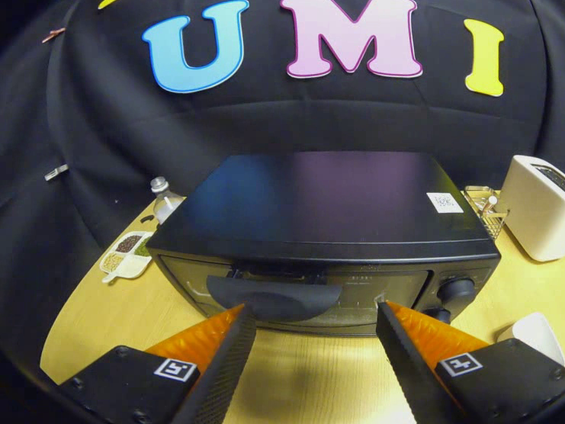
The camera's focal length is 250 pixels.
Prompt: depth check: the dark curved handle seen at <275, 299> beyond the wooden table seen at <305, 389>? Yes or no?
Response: no

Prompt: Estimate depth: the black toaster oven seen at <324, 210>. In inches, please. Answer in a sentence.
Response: The black toaster oven seen at <324, 210> lies at roughly 8.5 in from the camera.

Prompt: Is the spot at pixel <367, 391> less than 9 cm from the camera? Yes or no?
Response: no

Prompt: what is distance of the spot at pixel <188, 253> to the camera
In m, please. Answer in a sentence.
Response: Looking through the camera, the spot at pixel <188, 253> is about 0.191 m away.

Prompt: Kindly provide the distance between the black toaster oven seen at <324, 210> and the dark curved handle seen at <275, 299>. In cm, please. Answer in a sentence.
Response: A straight line from the black toaster oven seen at <324, 210> to the dark curved handle seen at <275, 299> would be 9.8 cm long.

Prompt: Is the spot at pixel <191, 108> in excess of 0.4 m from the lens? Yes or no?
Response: yes

